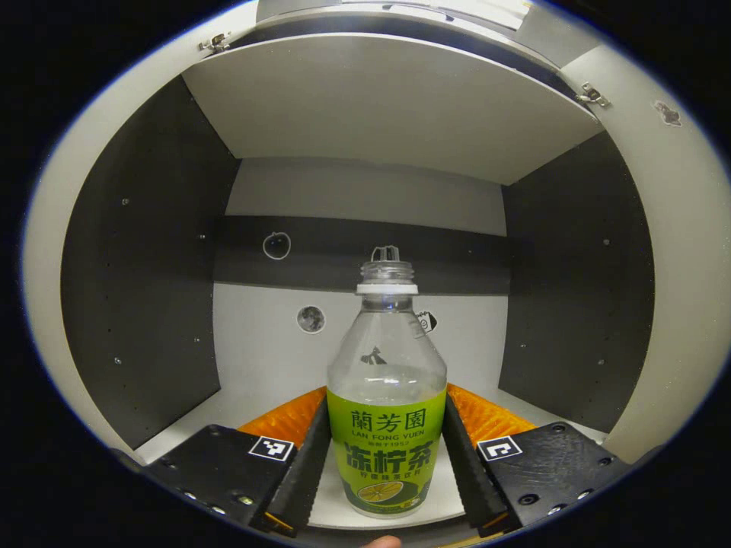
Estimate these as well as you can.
**which one closer to camera, the spot at pixel (451,409) or the spot at pixel (182,258)?
A. the spot at pixel (451,409)
B. the spot at pixel (182,258)**
A.

**Distance of the spot at pixel (400,313) from the lens?
A. 23.5 cm
B. 11.4 cm**
B.

**Which is farther away in this picture, the spot at pixel (233,432) or the spot at pixel (197,192)?
A. the spot at pixel (233,432)
B. the spot at pixel (197,192)**
B.

**quick q: the spot at pixel (253,147) under 41 cm from the cam?
A. Yes
B. No**
A.

**Report the depth value at the spot at pixel (422,439).
A. 9.2 cm
B. 4.9 cm**
A.

**The spot at pixel (197,192) and the spot at pixel (182,258): distance?
A. 6.4 cm
B. 4.3 cm
C. 9.6 cm**
C.

**Give an estimate of the distance between the spot at pixel (422,439) and the spot at pixel (233,432).
A. 8.9 cm
B. 23.2 cm
C. 14.4 cm
D. 5.5 cm**
A.

**How much is the distance from the spot at pixel (400,313) to the spot at pixel (253,147)?
A. 17.0 cm
B. 74.9 cm
C. 157.0 cm
D. 35.7 cm**
D.

